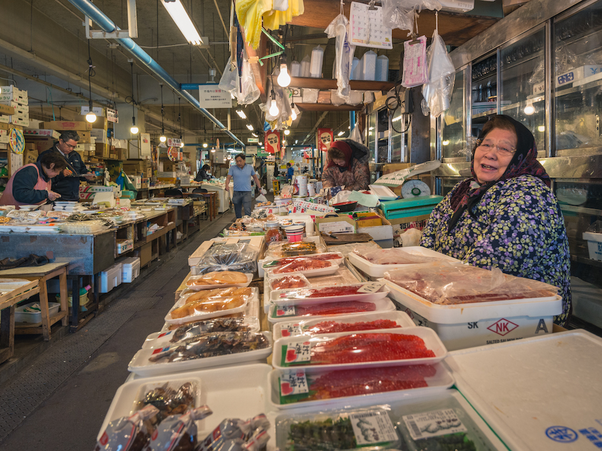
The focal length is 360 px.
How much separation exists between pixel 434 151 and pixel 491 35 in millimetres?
1549

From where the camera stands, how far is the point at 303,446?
749mm

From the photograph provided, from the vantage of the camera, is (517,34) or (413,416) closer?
(413,416)

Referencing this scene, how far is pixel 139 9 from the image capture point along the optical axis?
8.20 metres

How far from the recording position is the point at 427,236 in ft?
8.84

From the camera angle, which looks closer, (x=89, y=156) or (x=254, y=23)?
(x=254, y=23)

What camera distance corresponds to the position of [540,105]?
3104mm

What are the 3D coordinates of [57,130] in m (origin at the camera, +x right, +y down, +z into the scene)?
(-6.95, -2.73, 10.39)

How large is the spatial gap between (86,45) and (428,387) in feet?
42.6

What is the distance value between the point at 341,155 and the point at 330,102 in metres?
1.93

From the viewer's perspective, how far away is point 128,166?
13.4 meters

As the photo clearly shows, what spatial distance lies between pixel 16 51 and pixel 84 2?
16.9 ft

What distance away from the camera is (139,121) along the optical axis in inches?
602

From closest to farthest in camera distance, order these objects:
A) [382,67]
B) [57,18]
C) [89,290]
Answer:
1. [89,290]
2. [382,67]
3. [57,18]

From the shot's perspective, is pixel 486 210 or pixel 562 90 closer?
pixel 486 210

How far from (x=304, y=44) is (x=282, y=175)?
1530 cm

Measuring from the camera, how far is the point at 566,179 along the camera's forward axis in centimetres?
280

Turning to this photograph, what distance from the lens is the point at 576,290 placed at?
2852mm

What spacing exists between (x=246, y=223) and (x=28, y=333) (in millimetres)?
2273

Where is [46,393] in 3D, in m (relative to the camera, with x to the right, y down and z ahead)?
(-1.85, 1.22, 2.65)

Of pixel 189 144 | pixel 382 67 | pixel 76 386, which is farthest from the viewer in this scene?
pixel 189 144

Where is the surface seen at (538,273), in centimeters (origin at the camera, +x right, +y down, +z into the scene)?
(120, 25, 185)

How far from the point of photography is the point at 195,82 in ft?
46.0
